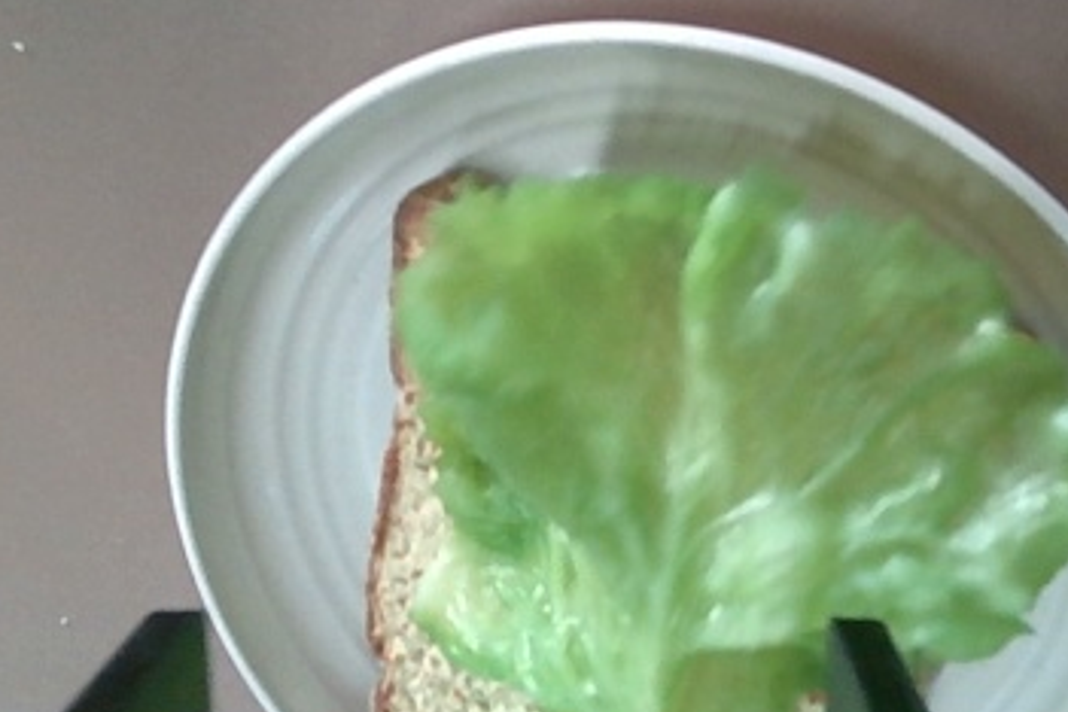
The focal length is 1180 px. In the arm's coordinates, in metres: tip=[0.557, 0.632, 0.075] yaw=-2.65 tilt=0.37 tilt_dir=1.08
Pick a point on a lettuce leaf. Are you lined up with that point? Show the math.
Lettuce leaf: pixel (731, 418)
Where the gripper would land: (609, 513)
Error right in the picture ≈ 0.019 m
Error up in the picture ≈ 0.016 m
Picture right, in the arm's axes = (cos(yaw), sin(yaw)) = (cos(-2.65), sin(-2.65)) = (-0.882, -0.472)
Picture up, in the arm's axes = (-sin(yaw), cos(yaw)) = (0.472, -0.882)
Move = error right · picture right + error up · picture up = 0.019 · (-0.882, -0.472) + 0.016 · (0.472, -0.882) = (-0.009, -0.023) m
New position = tip + move = (0.557, 0.632) + (-0.009, -0.023) = (0.548, 0.609) m
Distance to move = √((-0.009)² + (-0.023)²) = 0.025 m
Lined up (within 0.02 m)? 0.025 ≥ 0.02, so no
